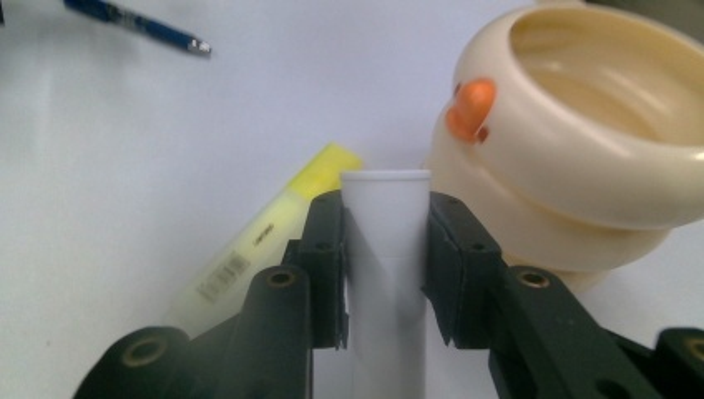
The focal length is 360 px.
distance the white tube seen at (386, 250) to point (218, 195) = 13.5 cm
distance point (243, 283) to point (600, 22) = 18.4 cm
distance point (63, 261) to point (638, 72) = 27.0 cm
distance point (513, 127) to point (450, 160) = 3.7 cm
